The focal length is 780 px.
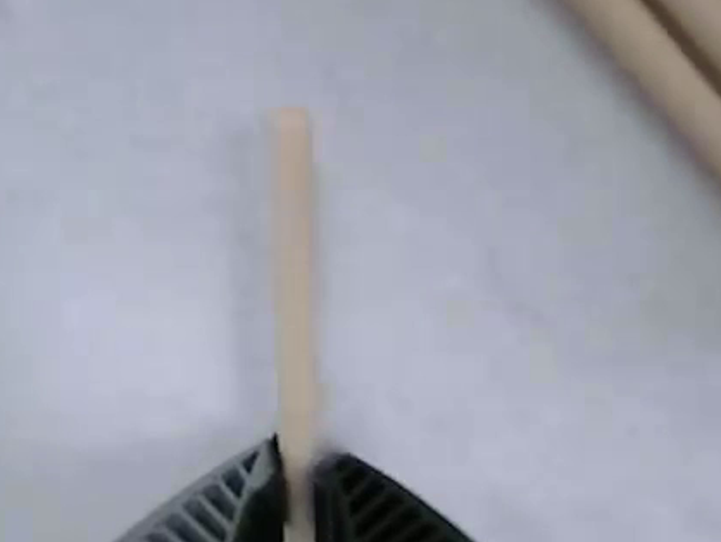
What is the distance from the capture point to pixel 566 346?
0.123 m

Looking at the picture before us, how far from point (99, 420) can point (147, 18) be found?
6.7 cm

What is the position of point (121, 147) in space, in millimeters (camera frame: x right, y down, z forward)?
(-37, -19, 120)

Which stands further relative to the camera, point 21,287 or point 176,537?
point 21,287

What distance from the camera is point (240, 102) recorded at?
0.383 ft

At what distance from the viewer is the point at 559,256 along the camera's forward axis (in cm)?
11.9

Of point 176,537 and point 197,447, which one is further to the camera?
point 197,447

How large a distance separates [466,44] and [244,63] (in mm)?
32

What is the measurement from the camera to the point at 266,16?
0.113 meters

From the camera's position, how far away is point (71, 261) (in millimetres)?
126

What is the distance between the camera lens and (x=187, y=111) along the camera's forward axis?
4.63 inches

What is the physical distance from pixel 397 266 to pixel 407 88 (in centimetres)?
2.6

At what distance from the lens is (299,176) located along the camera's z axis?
11.9 centimetres

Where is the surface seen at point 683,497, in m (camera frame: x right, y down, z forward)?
(0.054, 0.038, 0.129)

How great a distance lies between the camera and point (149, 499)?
0.454ft

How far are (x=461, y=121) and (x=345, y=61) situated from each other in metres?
0.019

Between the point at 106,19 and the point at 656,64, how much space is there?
77 mm

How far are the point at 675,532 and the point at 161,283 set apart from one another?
0.315ft

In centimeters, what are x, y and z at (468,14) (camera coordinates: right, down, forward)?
(1.5, -3.5, 11.0)

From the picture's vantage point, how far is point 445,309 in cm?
12.3
